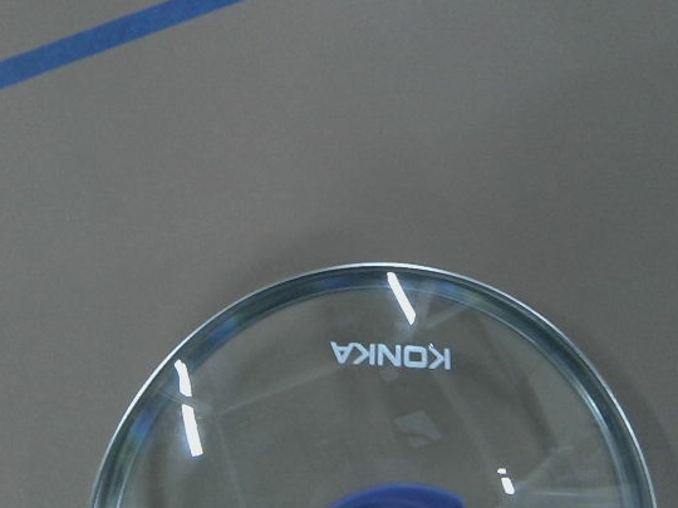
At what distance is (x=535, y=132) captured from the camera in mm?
220

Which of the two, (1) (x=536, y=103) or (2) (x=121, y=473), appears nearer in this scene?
(2) (x=121, y=473)

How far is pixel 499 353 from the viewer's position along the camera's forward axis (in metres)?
0.208

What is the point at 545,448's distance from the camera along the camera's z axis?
205 mm

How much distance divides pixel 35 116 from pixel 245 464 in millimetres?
146

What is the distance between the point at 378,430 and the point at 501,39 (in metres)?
0.155

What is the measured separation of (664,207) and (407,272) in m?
0.103

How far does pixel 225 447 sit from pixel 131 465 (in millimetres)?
32

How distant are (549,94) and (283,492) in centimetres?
17.6

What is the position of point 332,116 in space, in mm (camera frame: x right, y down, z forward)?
(-3, -52, 218)

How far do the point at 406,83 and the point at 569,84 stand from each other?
0.064 metres

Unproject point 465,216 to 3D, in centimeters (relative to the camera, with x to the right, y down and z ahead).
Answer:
(4.7, -1.4, 21.5)

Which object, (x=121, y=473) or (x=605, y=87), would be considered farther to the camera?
(x=605, y=87)

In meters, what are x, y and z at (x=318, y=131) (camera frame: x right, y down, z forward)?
(-0.008, -0.046, 0.217)

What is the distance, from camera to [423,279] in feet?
0.687

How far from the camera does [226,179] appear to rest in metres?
0.214

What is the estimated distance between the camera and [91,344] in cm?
20.6

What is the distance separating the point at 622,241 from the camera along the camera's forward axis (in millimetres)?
216

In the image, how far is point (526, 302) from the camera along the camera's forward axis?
8.37 inches

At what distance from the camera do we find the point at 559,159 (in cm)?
21.9
